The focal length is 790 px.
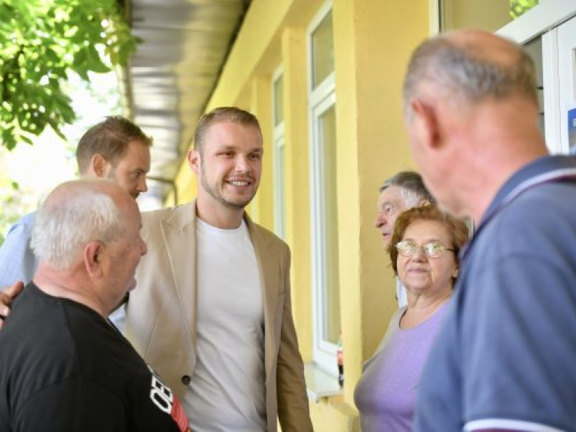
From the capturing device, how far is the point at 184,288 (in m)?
2.43

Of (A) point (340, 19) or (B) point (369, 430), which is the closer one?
(B) point (369, 430)

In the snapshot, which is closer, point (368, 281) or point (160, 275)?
point (160, 275)

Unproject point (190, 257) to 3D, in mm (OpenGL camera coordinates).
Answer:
(-306, -128, -2478)

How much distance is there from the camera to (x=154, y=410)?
1.64 m

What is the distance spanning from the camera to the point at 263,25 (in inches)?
235

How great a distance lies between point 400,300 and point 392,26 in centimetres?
139

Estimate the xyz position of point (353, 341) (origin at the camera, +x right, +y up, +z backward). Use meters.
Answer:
(0.30, -0.58, -3.64)

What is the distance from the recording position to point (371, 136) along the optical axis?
3.54m

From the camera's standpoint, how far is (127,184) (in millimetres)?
3062

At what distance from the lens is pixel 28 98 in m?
4.37

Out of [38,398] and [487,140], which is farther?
[38,398]

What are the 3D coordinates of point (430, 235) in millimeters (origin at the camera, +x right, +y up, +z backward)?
(421, -57, -2337)

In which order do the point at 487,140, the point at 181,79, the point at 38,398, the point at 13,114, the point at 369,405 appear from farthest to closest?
the point at 181,79
the point at 13,114
the point at 369,405
the point at 38,398
the point at 487,140

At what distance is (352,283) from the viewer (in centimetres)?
363

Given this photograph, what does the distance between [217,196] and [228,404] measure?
66 cm

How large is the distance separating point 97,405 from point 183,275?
960 mm

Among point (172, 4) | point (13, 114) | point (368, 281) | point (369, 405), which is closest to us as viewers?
point (369, 405)

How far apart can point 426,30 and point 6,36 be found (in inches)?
95.6

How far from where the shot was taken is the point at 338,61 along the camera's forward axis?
3.82m

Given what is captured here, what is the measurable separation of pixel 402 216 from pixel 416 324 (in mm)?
335

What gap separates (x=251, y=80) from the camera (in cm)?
712

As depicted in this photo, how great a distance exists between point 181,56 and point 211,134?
6094mm
